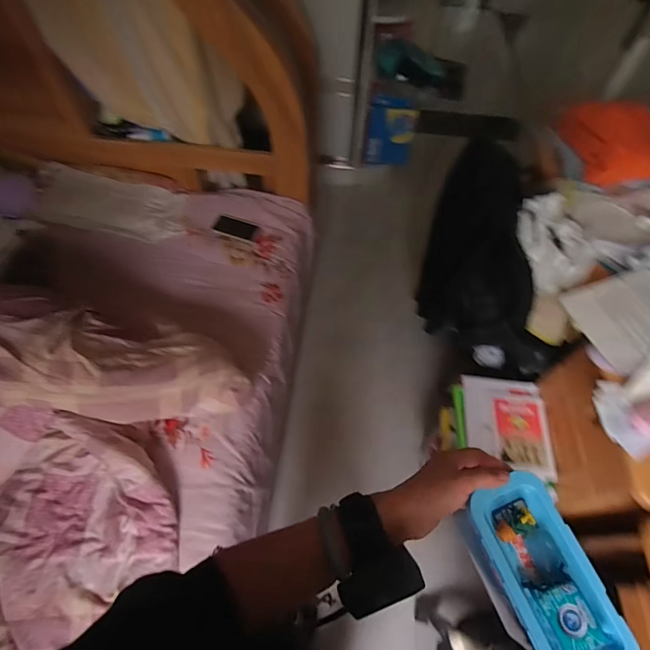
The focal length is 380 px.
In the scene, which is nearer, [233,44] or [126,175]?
[233,44]

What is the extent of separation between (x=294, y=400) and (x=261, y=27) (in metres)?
1.216

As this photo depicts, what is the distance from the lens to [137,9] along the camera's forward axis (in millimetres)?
1023

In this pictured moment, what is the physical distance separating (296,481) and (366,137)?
1.644m

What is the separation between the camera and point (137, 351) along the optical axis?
0.868 m

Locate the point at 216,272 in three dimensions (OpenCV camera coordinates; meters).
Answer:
(-0.362, -0.175, 1.280)

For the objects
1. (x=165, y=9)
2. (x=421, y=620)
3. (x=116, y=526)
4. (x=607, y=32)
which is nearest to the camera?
(x=116, y=526)

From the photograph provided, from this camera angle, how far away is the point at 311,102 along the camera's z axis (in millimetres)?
1380

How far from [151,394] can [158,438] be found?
0.232 metres

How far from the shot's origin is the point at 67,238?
134.7cm

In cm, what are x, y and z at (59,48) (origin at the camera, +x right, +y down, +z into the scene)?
(-77.2, -80.6, 112.6)

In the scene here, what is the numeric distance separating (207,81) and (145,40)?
0.604 ft

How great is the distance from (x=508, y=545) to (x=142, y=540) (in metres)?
0.801

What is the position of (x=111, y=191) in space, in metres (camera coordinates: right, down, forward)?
(-0.769, -0.482, 1.387)

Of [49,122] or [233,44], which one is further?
[49,122]

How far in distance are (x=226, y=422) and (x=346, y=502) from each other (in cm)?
75.5

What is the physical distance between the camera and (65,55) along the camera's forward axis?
1.152 m

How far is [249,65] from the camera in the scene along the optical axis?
1055 millimetres

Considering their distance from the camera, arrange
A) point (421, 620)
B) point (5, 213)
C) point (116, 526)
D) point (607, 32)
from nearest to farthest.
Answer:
point (116, 526), point (421, 620), point (5, 213), point (607, 32)

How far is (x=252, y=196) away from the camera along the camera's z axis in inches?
55.25

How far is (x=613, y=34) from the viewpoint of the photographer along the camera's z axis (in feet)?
4.824

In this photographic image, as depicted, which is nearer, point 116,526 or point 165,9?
point 116,526

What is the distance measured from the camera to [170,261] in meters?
1.262
